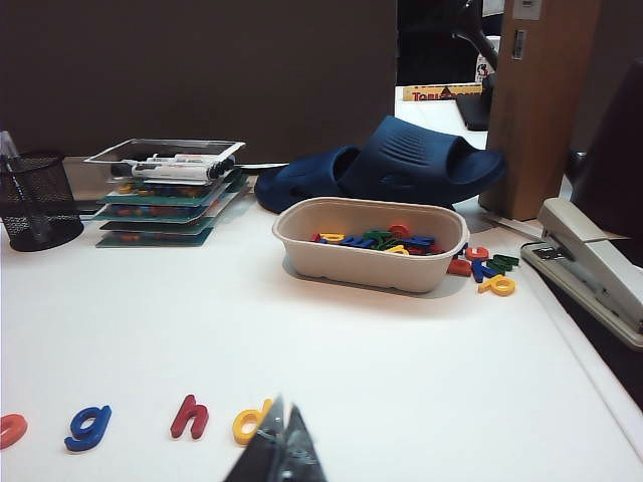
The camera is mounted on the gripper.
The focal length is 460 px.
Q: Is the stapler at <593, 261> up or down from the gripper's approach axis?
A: down
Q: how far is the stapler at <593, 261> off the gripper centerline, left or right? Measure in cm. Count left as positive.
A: -22.8
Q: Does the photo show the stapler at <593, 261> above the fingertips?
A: yes
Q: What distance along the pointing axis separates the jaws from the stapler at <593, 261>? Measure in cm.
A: 26.3
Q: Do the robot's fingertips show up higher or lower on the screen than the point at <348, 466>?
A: higher
